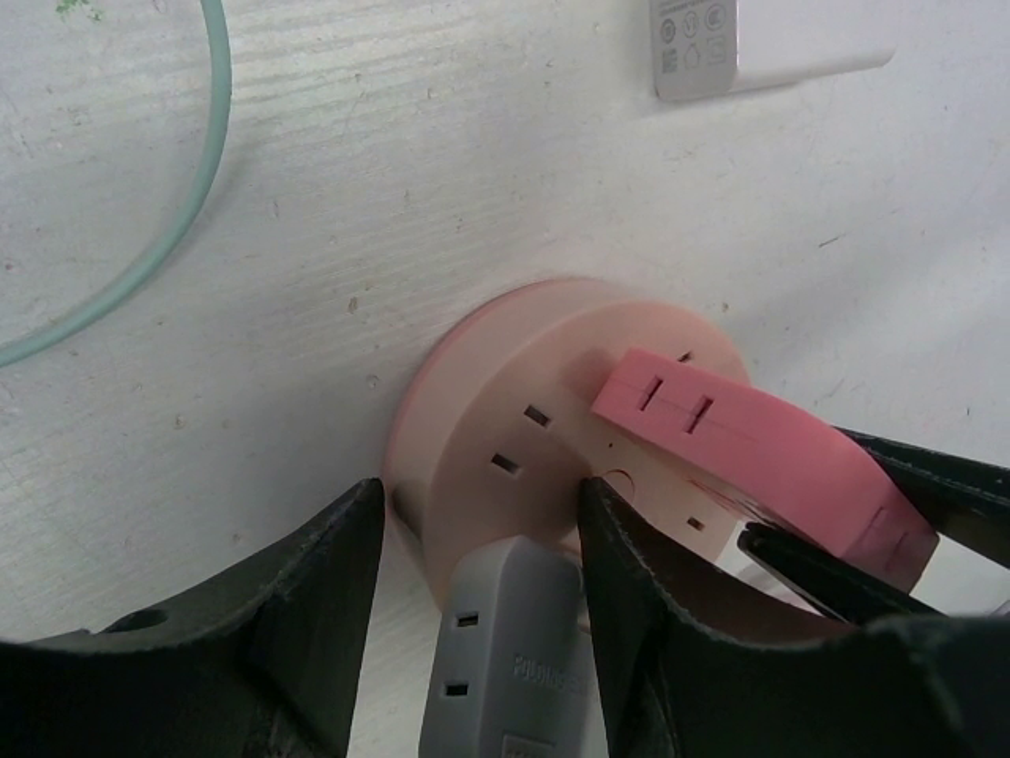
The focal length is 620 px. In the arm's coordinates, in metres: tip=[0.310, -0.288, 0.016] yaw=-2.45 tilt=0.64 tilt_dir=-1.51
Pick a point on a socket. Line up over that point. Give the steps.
Socket: pixel (496, 441)
Going straight down, the gripper lands at: (481, 485)
Error right in the image: about -0.001 m
Error up in the image: about 0.016 m
Image right, in the arm's axes = (cos(yaw), sin(yaw)) = (cos(-2.45), sin(-2.45)) = (-0.770, -0.638)
Image up, in the arm's axes = (-sin(yaw), cos(yaw)) = (0.638, -0.770)
Move = error right * image right + error up * image up = -0.001 * (-0.770, -0.638) + 0.016 * (0.638, -0.770) = (0.011, -0.012) m
Goal = tip + move = (0.310, -0.288) + (0.011, -0.012) = (0.321, -0.300) m
Length of the move = sqrt(0.011^2 + (-0.012)^2) = 0.016 m
Lined up already (within 0.02 m)? 0.016 < 0.02, so yes
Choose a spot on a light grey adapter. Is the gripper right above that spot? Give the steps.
Light grey adapter: pixel (513, 654)
Going straight down, the gripper lands at: (481, 485)
Error right in the image: about -0.009 m, after correcting for the viewing angle (in raw pixels, the point is right of the landing spot)
Error up in the image: about -0.014 m
Image right, in the arm's axes = (cos(yaw), sin(yaw)) = (cos(-2.45), sin(-2.45)) = (-0.770, -0.638)
Image up, in the arm's axes = (-sin(yaw), cos(yaw)) = (0.638, -0.770)
Move = error right * image right + error up * image up = -0.009 * (-0.770, -0.638) + (-0.014) * (0.638, -0.770) = (-0.002, 0.017) m
Goal = tip + move = (0.310, -0.288) + (-0.002, 0.017) = (0.308, -0.271) m
Length of the move = sqrt((-0.002)^2 + 0.017^2) = 0.017 m
Lined up (within 0.02 m)? 0.017 < 0.02, so yes
